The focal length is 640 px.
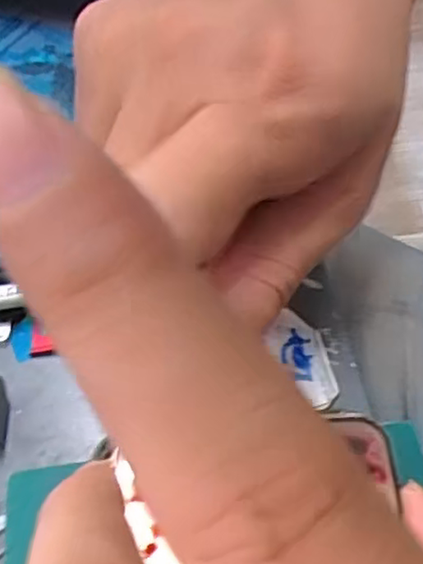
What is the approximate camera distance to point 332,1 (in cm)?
16.1

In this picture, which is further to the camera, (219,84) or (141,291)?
(219,84)

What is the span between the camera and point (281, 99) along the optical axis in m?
0.137

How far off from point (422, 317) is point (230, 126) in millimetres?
362

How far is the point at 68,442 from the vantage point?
0.185m

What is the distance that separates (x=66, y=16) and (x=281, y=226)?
0.179 metres

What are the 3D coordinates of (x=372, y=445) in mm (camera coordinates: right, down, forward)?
(39, 40, 156)

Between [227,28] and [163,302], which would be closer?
[163,302]

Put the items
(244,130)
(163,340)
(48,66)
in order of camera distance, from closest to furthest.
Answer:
(163,340) → (244,130) → (48,66)

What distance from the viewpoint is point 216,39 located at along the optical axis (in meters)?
0.138

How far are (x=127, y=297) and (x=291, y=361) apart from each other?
144 mm

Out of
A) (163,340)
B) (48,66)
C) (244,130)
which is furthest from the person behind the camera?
(48,66)

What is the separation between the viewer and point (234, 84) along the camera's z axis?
0.446 ft

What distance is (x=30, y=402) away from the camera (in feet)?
0.627

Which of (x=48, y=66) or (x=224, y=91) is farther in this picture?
(x=48, y=66)

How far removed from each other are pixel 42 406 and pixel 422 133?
123.4cm

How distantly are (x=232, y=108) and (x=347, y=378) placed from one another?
101mm

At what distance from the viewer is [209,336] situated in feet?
0.211

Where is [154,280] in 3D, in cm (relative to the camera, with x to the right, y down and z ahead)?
(-0.6, 0.0, 6.5)

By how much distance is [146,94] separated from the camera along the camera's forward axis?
0.142m

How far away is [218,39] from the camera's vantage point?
0.138m

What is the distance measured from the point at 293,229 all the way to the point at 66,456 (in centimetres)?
9.0

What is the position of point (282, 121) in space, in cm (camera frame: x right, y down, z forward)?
(1.5, -3.4, 13.6)
